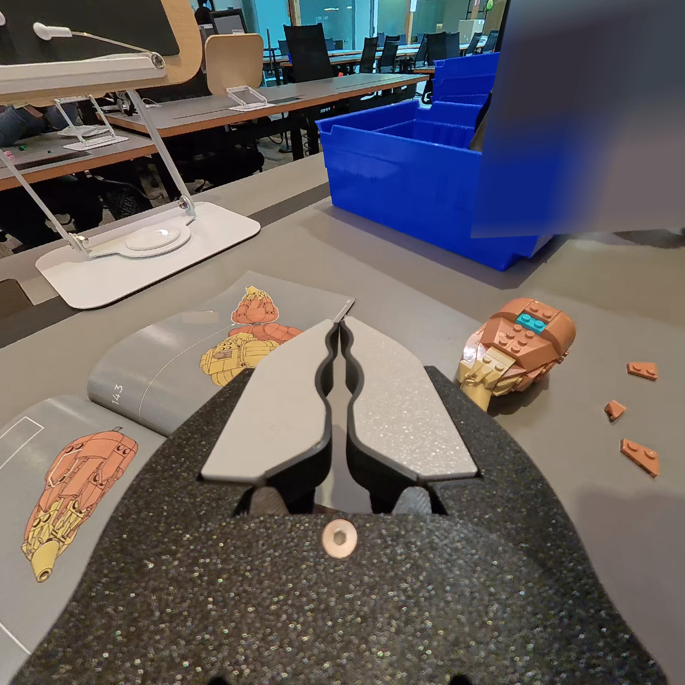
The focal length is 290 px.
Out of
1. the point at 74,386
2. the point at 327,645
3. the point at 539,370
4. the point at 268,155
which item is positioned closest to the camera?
the point at 327,645

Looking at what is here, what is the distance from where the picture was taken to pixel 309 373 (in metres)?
0.093

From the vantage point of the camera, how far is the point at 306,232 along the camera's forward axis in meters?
0.376

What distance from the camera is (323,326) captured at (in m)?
0.118

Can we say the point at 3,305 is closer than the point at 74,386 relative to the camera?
No

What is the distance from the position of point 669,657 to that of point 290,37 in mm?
3368

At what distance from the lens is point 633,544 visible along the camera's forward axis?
140 millimetres

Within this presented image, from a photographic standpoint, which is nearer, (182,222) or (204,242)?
(204,242)

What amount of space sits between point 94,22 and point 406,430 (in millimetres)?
463

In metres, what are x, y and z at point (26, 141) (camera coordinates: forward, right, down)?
(1.357, -1.492, -0.950)

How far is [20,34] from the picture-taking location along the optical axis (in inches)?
9.80

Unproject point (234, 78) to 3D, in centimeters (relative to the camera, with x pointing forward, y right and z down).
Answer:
(153.9, -57.8, -141.3)

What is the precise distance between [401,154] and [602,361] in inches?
10.38

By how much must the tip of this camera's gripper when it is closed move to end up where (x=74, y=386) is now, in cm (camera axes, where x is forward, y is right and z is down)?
(7.1, -20.1, 4.2)

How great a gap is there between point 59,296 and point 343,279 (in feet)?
0.955

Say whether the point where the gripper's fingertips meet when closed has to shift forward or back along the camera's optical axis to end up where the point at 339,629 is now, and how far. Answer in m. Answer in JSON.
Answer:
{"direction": "back", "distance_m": 0.104}

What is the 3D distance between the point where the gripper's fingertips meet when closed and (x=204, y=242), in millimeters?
298

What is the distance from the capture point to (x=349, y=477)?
165 mm

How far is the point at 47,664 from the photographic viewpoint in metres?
0.040

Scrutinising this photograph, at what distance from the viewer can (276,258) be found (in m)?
0.334

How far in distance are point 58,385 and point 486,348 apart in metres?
0.309

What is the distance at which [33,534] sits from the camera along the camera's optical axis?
5.13 inches

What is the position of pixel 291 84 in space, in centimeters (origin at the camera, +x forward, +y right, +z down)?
(226.6, -40.4, -203.2)

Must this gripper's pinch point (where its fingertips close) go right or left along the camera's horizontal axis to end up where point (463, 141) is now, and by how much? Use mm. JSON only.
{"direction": "right", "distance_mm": 181}

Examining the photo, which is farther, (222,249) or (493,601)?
(222,249)

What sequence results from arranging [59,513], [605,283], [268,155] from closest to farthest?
[59,513]
[605,283]
[268,155]

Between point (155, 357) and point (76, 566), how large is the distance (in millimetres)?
113
